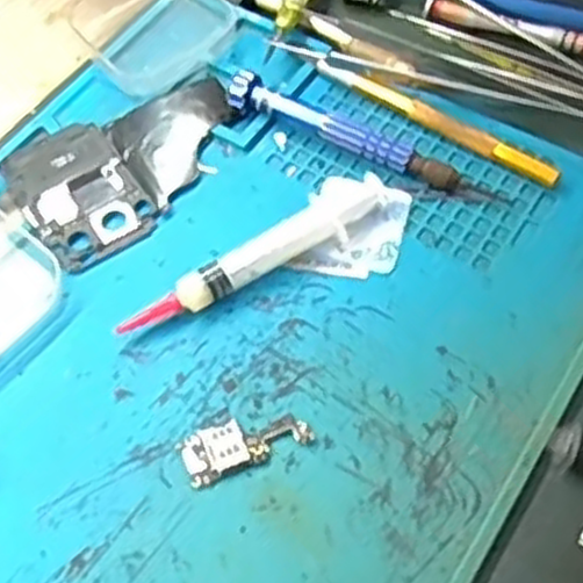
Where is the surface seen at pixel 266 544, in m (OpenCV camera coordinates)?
(-0.008, 0.081, 0.296)

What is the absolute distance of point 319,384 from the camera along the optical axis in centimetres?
32.3

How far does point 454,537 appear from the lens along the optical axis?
0.294 metres

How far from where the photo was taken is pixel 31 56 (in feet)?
1.374

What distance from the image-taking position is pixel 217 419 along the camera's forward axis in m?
0.319

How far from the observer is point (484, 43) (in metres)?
0.406

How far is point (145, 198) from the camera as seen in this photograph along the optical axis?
36.7cm

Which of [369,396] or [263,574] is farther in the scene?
[369,396]

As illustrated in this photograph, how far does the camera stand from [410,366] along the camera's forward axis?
0.326 m

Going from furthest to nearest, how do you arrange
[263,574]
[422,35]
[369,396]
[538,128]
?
1. [422,35]
2. [538,128]
3. [369,396]
4. [263,574]

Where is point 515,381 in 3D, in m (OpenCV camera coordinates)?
(0.078, 0.031, 0.321)

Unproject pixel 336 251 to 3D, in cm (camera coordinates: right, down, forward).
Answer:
(1.7, -1.6, 35.2)

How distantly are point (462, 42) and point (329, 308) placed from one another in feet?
0.497

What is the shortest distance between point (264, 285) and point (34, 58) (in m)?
0.169

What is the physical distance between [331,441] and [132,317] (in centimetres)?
8.5

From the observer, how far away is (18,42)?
0.425m

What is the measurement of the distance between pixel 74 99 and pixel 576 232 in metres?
0.219

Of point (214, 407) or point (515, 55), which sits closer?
point (214, 407)

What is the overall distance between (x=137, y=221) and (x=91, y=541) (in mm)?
126

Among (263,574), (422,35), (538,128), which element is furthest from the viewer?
(422,35)

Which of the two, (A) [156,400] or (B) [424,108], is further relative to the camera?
(B) [424,108]

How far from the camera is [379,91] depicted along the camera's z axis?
388 mm
